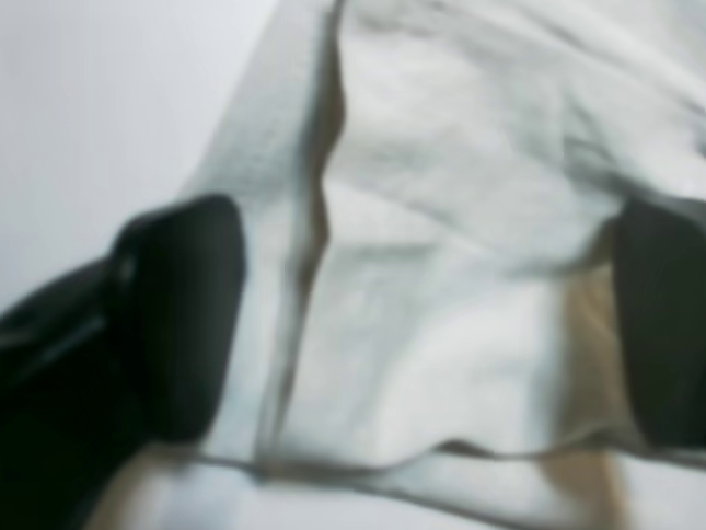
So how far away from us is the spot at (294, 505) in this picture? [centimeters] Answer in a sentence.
The range from the camera to the spot at (294, 505) is 12.6cm.
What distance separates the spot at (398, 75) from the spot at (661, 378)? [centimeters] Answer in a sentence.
The direct distance between the spot at (398, 75) and the spot at (661, 378) works out to 6.5cm.
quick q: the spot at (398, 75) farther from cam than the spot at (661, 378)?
yes
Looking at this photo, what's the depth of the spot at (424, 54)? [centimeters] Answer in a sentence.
The spot at (424, 54) lies at roughly 10.4cm from the camera.
